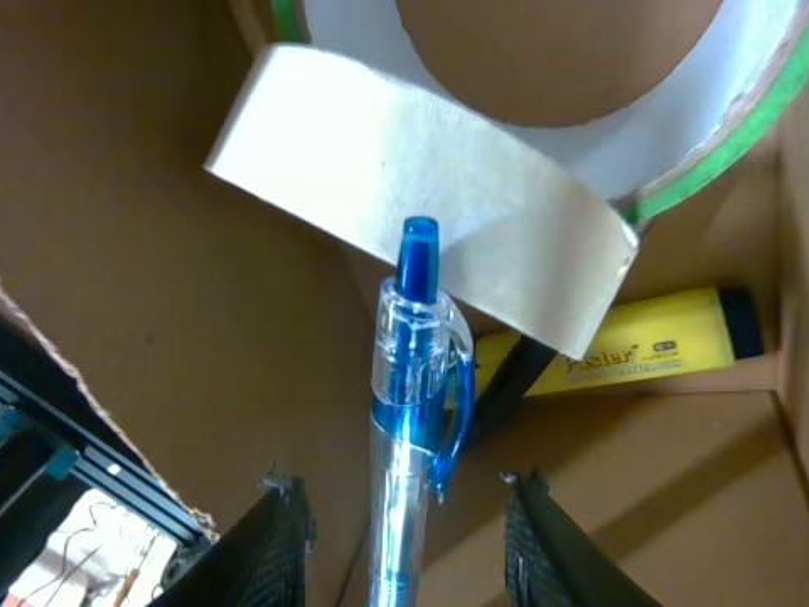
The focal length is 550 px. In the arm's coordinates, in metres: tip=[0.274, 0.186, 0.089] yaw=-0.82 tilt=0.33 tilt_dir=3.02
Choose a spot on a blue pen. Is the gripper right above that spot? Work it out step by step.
Blue pen: at (422, 359)
Spot straight below the gripper: (411, 487)
Gap right in the picture: about 0.000 m
Gap up in the picture: about 0.025 m
Picture right, in the arm's axes = (cos(yaw), sin(yaw)) = (cos(-0.82), sin(-0.82)) = (0.682, -0.731)
Picture up, in the arm's axes = (-sin(yaw), cos(yaw)) = (0.731, 0.682)
Move = gap right * picture right + gap up * picture up = 0.000 * (0.682, -0.731) + 0.025 * (0.731, 0.682) = (0.018, 0.017) m
Goal = tip + move = (0.274, 0.186) + (0.018, 0.017) = (0.292, 0.203) m
Distance to move = sqrt(0.018^2 + 0.017^2) = 0.025 m
Lined up (within 0.02 m)? 0.025 >= 0.02, so no
